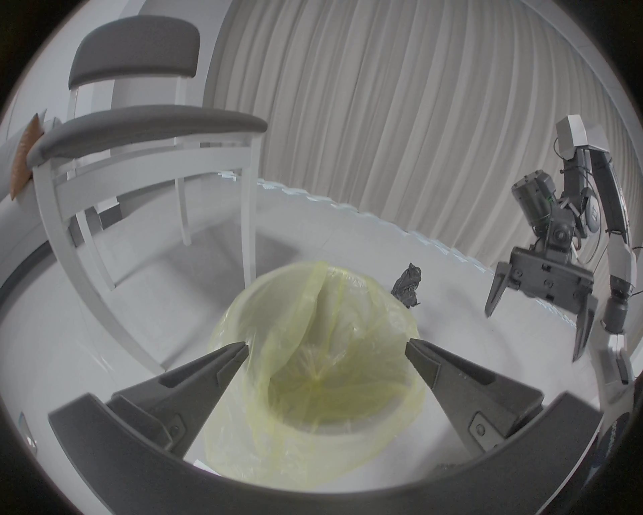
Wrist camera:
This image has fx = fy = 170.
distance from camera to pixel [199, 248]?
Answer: The camera is 59.9 cm from pixel [199, 248].
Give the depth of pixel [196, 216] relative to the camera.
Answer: Roughly 78.9 cm.
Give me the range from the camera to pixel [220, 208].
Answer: Its depth is about 90.9 cm.
